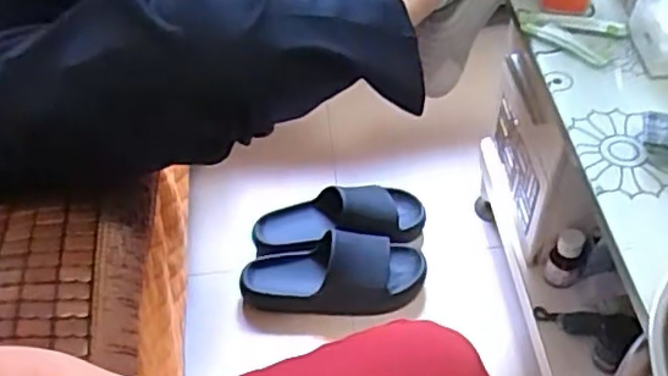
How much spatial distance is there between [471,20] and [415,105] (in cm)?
21.7

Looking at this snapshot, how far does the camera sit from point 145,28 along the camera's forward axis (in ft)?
1.69

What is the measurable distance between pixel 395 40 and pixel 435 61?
24.6 cm

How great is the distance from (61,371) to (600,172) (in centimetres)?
51.4

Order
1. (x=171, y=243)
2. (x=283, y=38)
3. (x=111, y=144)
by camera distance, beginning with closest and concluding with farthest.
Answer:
1. (x=283, y=38)
2. (x=111, y=144)
3. (x=171, y=243)

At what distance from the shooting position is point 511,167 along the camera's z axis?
99.3 centimetres

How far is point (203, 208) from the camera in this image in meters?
1.32

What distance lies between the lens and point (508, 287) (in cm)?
105.5

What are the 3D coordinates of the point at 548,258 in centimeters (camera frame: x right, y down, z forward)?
(28.3, 9.5, 90.8)

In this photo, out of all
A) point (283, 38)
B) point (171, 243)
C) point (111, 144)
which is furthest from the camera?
point (171, 243)

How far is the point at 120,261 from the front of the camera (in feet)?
2.05

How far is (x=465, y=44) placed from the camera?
881mm

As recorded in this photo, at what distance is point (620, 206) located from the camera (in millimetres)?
626

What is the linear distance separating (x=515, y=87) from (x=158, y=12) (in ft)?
1.89

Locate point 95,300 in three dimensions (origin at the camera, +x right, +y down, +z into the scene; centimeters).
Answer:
(-20.8, 9.9, 59.4)

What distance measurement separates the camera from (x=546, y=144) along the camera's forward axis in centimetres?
85.3

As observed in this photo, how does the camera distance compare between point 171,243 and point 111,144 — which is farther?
point 171,243

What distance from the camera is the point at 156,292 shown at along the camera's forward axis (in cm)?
75.2

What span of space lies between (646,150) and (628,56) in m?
0.16

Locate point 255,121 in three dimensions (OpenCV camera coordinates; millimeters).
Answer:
(-61, -50, 550)

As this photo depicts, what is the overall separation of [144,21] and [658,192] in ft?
1.54
